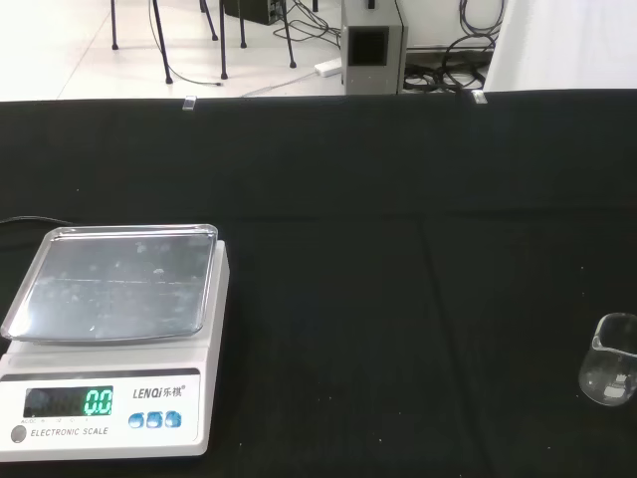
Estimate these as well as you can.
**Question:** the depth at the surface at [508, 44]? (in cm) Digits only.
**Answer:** 181.4

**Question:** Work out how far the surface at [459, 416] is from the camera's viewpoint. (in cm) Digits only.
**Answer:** 57.2

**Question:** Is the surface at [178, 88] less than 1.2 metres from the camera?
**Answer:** no

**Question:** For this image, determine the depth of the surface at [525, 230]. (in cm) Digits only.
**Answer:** 78.2

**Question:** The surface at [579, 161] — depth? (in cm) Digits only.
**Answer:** 90.6

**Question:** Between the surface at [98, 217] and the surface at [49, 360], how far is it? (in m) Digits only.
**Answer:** 0.282

